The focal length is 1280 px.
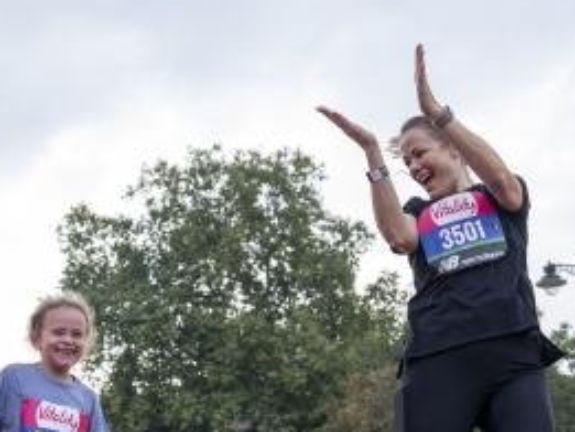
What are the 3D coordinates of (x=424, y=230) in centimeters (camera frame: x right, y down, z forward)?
(46, 5, 430)

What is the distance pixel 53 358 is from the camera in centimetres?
587

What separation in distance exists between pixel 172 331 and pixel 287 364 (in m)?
3.46

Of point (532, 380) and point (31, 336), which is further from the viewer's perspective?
point (31, 336)

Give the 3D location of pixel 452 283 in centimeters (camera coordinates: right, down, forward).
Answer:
(54, 22, 416)

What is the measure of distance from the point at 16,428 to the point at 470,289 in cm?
238

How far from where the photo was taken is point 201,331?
38.1 meters

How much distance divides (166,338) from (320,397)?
480 cm

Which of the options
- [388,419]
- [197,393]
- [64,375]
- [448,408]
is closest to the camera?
[448,408]

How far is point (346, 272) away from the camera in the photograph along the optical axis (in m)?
40.2

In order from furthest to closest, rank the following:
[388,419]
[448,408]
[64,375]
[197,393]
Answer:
1. [197,393]
2. [388,419]
3. [64,375]
4. [448,408]

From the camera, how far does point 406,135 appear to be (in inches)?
175

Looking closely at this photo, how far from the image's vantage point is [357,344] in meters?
37.8

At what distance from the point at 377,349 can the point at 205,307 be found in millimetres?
5295

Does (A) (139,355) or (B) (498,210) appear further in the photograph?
(A) (139,355)

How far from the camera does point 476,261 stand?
4133 mm

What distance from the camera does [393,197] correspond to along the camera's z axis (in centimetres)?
423

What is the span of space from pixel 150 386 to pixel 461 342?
34637mm

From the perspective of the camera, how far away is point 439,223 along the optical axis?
4265 millimetres

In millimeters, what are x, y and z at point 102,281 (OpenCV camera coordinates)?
(-5561, 1955, 39951)

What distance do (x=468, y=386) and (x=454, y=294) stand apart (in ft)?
1.04

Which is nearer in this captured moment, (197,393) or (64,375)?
(64,375)

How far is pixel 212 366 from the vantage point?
3728cm
